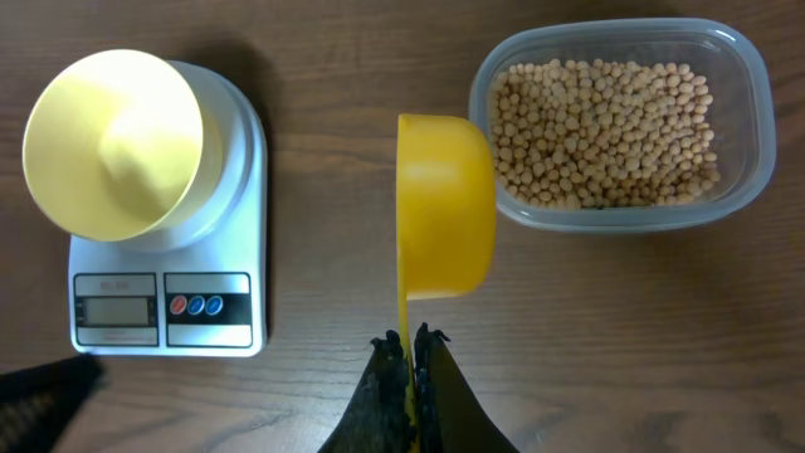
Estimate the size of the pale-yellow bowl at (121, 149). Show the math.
True size ≈ 11.7 cm
Opposite edges: (25, 173), (202, 118)
Apparent size = √((202 − 25)² + (173 − 118)²) = 185 px
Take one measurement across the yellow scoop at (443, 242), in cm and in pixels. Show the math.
True size ≈ 2.5 cm
Opposite edges: (398, 242), (492, 242)
Apparent size = 492 − 398 = 94 px
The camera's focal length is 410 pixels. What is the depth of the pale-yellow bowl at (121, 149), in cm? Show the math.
Distance = focal length × true size ÷ apparent size = 410 × 11.7 ÷ 185 = 25.9 cm
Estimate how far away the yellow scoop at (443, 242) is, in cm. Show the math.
Distance = focal length × true size ÷ apparent size = 410 × 2.5 ÷ 94 = 10.9 cm
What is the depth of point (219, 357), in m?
0.312
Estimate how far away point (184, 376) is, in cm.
31.3
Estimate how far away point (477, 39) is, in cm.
31.8
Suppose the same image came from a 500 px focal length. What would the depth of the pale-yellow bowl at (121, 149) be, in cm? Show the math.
Distance = focal length × true size ÷ apparent size = 500 × 11.7 ÷ 185 = 31.6 cm
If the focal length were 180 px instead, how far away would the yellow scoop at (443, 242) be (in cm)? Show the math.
Distance = focal length × true size ÷ apparent size = 180 × 2.5 ÷ 94 = 4.8 cm
